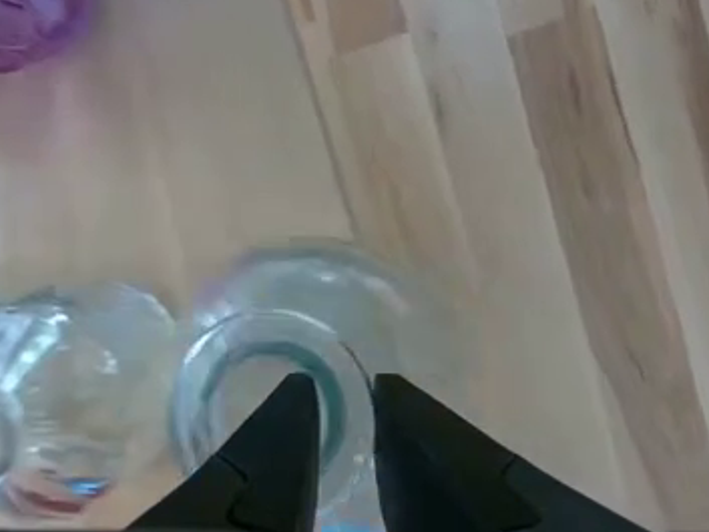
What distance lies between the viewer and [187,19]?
0.666ft

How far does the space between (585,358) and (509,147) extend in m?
0.113

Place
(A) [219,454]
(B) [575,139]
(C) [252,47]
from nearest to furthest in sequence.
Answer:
(A) [219,454]
(C) [252,47]
(B) [575,139]

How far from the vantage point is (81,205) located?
0.684 feet

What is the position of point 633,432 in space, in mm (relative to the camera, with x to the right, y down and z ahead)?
(139, 84, 337)

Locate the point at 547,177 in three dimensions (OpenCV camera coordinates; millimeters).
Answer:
(95, -44, 337)

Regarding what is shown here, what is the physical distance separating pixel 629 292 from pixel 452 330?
0.088m

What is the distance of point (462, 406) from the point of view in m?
0.345

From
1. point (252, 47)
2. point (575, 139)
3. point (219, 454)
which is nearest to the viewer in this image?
point (219, 454)

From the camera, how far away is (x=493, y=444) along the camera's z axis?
0.079m

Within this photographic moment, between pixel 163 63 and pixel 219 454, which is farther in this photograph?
pixel 163 63

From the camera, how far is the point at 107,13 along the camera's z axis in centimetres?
20.5

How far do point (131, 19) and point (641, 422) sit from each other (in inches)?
11.68

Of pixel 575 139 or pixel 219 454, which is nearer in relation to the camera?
pixel 219 454

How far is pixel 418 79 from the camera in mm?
341

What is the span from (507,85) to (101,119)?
0.209 metres

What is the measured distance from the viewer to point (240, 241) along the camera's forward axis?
0.669 ft

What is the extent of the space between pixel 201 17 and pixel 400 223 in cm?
16.8

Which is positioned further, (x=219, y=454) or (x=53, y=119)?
(x=53, y=119)

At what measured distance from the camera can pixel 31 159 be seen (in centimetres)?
21.0

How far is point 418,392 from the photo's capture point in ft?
0.320

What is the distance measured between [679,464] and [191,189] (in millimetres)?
279

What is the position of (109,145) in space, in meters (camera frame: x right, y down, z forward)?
(-0.080, -0.039, 0.207)
